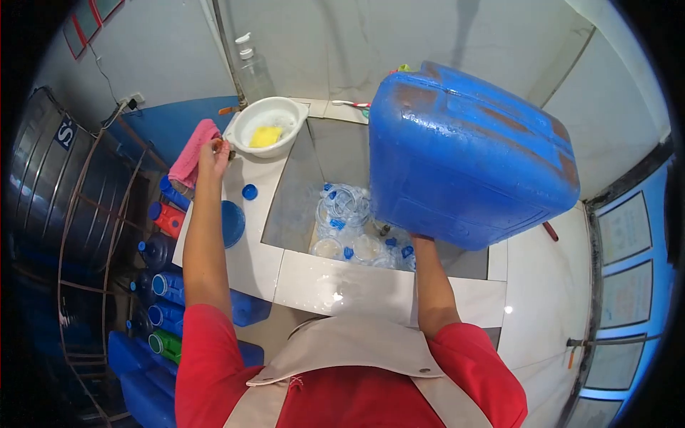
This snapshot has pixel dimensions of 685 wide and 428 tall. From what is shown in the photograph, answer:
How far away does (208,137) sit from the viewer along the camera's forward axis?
421mm

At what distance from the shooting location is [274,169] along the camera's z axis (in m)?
0.565

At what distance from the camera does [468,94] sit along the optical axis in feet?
0.694

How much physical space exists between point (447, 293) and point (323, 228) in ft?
2.026

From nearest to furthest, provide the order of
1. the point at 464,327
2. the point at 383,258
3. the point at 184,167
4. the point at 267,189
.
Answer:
the point at 464,327, the point at 184,167, the point at 267,189, the point at 383,258

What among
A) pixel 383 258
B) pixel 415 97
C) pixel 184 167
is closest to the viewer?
pixel 415 97

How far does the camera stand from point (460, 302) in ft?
1.518

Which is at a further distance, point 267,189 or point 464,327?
point 267,189

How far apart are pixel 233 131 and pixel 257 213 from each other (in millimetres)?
240

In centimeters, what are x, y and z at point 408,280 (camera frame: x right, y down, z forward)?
(14.4, 15.8, 49.4)

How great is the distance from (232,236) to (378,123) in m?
0.425

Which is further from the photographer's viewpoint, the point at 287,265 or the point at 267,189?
the point at 267,189

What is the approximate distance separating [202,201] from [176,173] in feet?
0.478

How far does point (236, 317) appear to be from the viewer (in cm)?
85.6

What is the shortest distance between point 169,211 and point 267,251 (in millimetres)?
998

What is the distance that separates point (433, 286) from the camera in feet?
1.310

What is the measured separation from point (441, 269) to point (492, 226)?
0.518 feet

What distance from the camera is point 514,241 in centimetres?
50.9

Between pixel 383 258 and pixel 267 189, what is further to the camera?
pixel 383 258

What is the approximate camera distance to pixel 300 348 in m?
0.252

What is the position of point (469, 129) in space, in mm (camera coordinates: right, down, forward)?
(131, -90, 197)

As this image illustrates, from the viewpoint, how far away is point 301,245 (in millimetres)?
889

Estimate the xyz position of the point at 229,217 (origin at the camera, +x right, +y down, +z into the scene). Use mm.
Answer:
(-293, 11, 490)
